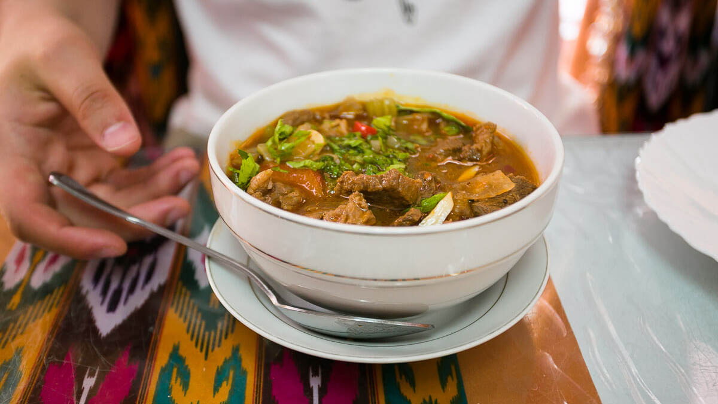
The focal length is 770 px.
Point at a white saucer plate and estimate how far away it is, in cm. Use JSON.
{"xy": [397, 349], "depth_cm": 34.3}
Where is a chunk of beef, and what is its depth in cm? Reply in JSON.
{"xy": [381, 188], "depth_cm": 37.4}
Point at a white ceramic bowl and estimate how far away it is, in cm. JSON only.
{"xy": [385, 250], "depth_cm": 31.7}
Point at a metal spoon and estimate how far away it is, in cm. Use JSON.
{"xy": [276, 299], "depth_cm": 36.6}
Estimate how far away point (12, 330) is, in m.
0.400
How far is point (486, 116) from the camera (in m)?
0.445
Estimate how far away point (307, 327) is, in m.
0.358
